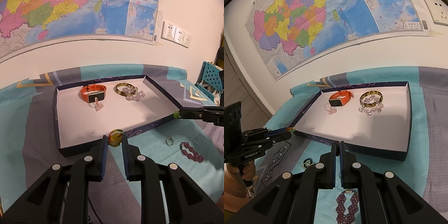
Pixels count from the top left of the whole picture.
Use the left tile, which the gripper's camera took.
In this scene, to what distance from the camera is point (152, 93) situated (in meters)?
0.319

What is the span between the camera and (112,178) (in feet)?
0.464

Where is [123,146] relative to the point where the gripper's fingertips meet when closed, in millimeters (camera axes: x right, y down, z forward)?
(9, 0, -33)

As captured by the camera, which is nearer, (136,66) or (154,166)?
(154,166)

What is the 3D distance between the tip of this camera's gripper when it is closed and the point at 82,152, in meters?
0.073

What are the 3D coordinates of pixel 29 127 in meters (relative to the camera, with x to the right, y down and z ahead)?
(-0.187, 0.037, 0.183)

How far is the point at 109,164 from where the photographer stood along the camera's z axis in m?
0.158

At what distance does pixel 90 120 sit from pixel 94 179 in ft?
0.521

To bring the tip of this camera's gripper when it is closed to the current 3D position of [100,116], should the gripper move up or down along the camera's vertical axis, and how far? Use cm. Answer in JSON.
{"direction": "up", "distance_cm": 2.5}

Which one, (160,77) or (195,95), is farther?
(160,77)

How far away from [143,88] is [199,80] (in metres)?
0.778

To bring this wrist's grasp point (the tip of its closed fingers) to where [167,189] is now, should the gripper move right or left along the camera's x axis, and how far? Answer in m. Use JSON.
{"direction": "right", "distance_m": 0.038}

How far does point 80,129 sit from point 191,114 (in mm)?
210

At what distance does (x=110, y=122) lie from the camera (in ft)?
0.722

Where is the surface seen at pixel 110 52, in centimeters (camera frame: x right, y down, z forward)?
(-0.7, -21.2, 33.3)

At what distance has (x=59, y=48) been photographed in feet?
0.846

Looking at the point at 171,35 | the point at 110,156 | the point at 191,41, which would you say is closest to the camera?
the point at 110,156

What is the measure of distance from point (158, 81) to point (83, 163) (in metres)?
0.396

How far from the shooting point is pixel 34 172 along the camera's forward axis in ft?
0.399

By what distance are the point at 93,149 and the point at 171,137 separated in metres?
0.183

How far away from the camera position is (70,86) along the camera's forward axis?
270mm

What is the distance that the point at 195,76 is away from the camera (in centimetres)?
63.4

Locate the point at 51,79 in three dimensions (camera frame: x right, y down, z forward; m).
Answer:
(-0.199, -0.105, 0.293)

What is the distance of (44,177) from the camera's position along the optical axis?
5.3 cm

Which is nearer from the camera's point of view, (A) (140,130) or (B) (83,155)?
(B) (83,155)

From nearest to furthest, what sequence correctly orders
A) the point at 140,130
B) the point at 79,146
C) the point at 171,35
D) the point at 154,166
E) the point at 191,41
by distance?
the point at 154,166 < the point at 79,146 < the point at 140,130 < the point at 171,35 < the point at 191,41

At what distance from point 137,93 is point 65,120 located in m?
0.212
